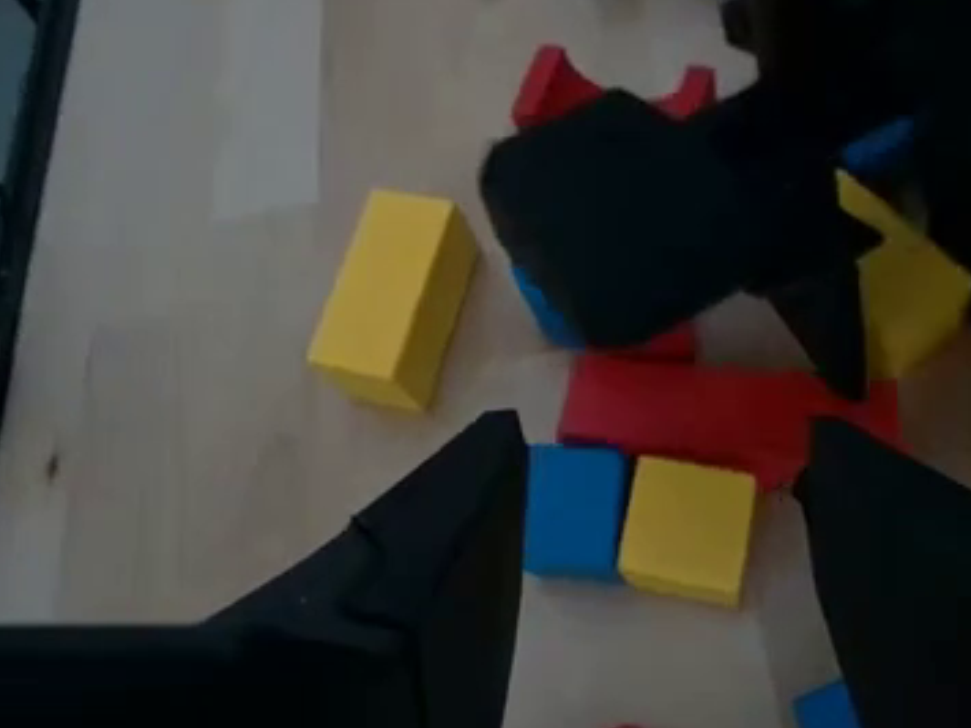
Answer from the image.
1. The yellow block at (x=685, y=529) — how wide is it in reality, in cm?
3.0 cm or so.
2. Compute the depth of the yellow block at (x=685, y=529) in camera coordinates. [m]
That's 0.218 m.
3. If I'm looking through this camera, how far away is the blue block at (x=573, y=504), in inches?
Approximately 8.9 in.
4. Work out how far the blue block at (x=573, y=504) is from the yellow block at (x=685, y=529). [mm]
About 29 mm, straight-line.
